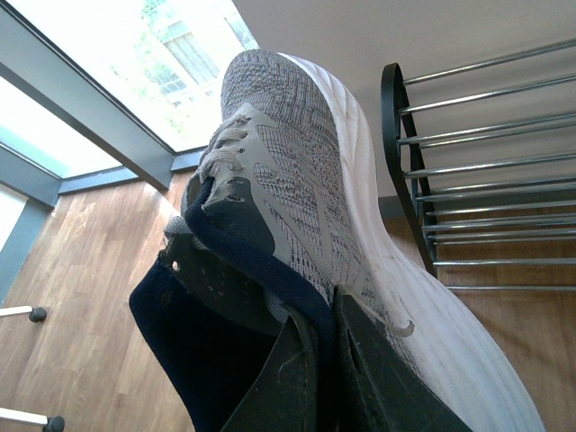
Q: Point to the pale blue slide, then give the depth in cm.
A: No pale blue slide in view, so I can't say.
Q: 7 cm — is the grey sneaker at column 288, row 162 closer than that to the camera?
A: No
